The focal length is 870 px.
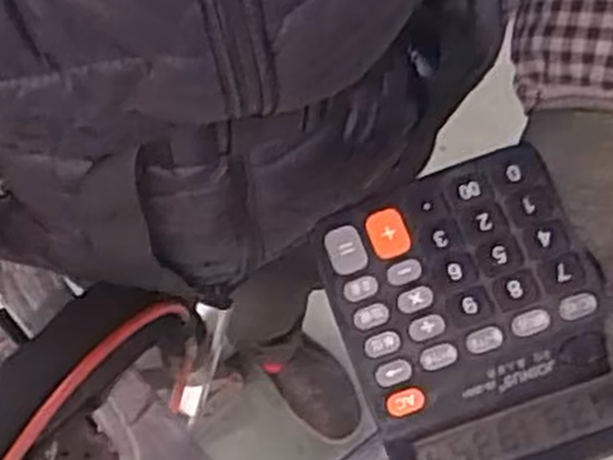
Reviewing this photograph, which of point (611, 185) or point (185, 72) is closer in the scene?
point (185, 72)

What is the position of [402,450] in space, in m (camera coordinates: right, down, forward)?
(0.042, 0.098, 0.392)

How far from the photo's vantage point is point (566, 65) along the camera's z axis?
39.6cm

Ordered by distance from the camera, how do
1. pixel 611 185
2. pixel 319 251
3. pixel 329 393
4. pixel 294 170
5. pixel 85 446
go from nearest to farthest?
pixel 611 185 < pixel 319 251 < pixel 294 170 < pixel 85 446 < pixel 329 393

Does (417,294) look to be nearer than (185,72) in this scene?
No

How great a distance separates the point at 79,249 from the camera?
487mm

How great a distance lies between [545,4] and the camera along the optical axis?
1.329 feet

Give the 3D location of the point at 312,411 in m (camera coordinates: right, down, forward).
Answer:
(0.007, 0.256, 1.239)

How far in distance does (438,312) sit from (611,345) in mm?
73

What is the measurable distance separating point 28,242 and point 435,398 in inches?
9.92

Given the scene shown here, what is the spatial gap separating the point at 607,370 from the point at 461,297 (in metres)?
0.068

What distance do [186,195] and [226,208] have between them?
29mm

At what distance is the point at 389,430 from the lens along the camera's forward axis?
398mm

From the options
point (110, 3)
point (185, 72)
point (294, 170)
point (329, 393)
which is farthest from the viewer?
point (329, 393)

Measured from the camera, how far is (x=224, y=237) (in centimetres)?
49.7

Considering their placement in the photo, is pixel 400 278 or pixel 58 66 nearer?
pixel 58 66

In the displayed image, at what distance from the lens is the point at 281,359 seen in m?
1.215

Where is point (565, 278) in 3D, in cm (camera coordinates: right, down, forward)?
(11.5, 2.2, 40.4)

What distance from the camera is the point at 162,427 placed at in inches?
20.81

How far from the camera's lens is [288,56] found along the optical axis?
0.904ft

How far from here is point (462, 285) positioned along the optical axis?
16.09 inches

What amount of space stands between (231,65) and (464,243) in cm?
18.5

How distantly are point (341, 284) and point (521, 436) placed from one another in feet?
0.340
